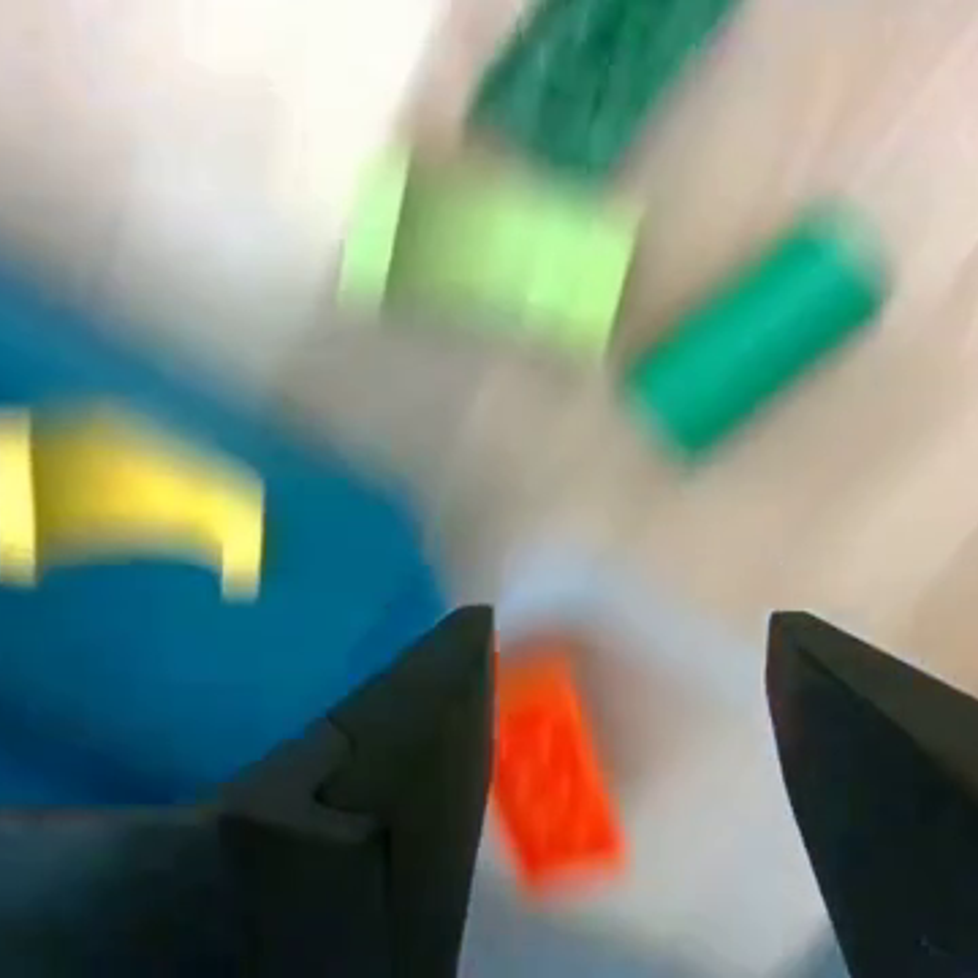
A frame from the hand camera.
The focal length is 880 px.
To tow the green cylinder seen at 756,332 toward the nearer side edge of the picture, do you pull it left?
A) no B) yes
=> A)
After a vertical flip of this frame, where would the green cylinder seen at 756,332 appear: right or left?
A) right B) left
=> A)
